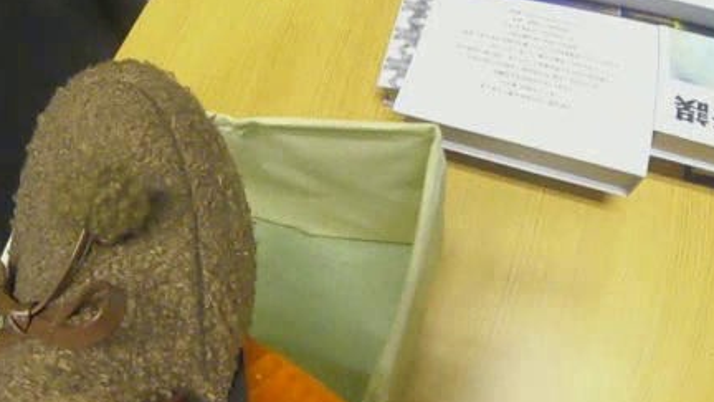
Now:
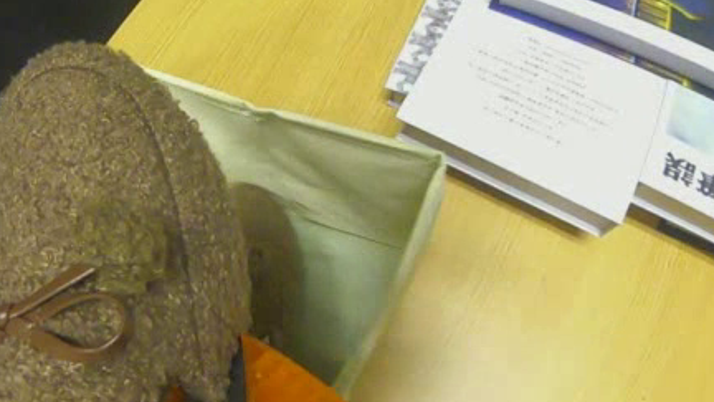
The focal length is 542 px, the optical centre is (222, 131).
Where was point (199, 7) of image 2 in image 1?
[181, 40]
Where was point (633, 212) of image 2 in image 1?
[654, 164]
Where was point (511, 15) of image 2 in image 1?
out of view
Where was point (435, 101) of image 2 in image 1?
[429, 89]
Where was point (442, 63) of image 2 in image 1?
[429, 51]
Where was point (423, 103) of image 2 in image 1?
[418, 93]
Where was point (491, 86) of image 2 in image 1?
[484, 64]
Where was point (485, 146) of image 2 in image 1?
[489, 124]
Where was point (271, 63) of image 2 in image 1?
[262, 81]
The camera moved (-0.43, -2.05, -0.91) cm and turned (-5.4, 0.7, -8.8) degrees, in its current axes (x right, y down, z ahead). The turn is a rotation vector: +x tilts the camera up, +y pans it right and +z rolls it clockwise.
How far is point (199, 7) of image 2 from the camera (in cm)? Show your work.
Match in image 1: (181, 40)
Lens distortion: too large to triangulate
Depth ≈ 57.1 cm
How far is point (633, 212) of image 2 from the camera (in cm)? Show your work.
Match in image 1: (654, 164)
Lens distortion: too large to triangulate
Depth ≈ 31.8 cm
